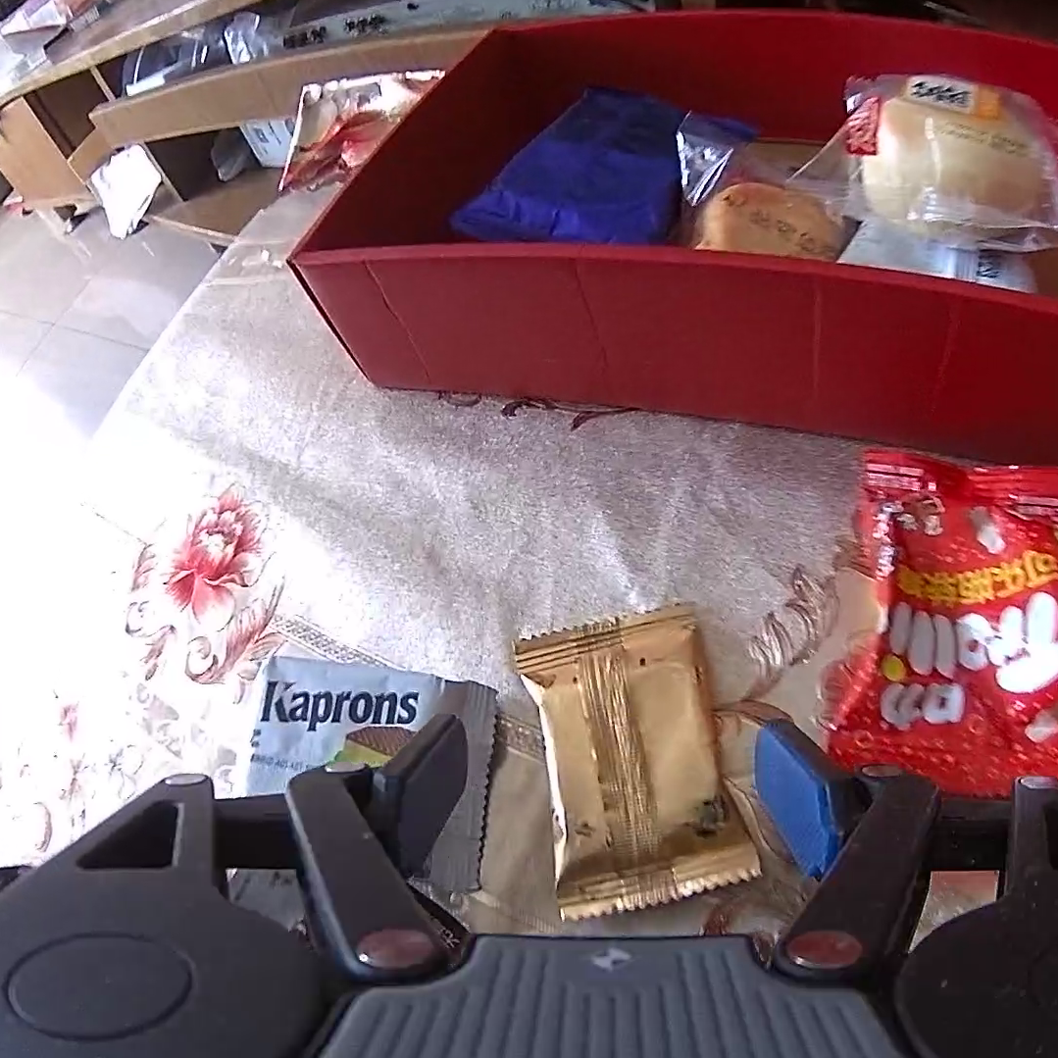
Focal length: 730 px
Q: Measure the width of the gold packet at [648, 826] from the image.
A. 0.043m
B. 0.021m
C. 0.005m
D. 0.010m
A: A.
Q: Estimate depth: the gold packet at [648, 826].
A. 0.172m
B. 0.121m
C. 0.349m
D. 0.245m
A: A.
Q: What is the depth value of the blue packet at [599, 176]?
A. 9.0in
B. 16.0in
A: A.
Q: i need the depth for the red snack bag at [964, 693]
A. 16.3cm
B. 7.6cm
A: A.
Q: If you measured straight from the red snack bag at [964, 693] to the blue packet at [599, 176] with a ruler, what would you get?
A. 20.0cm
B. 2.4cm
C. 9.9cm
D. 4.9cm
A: A.
